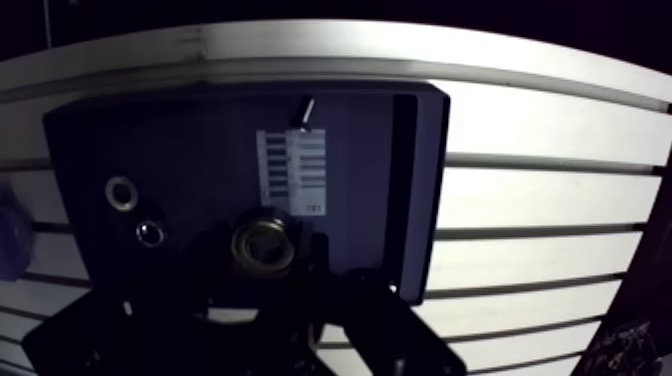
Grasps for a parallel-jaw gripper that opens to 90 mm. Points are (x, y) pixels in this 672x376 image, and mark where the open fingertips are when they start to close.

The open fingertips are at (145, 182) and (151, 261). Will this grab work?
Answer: Yes

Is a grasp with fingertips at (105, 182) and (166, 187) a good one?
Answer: No

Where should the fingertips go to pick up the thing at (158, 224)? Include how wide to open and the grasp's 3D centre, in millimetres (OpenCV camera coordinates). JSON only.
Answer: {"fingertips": [[129, 204], [184, 247]], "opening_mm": 43, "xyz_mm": [-106, 17, 214]}

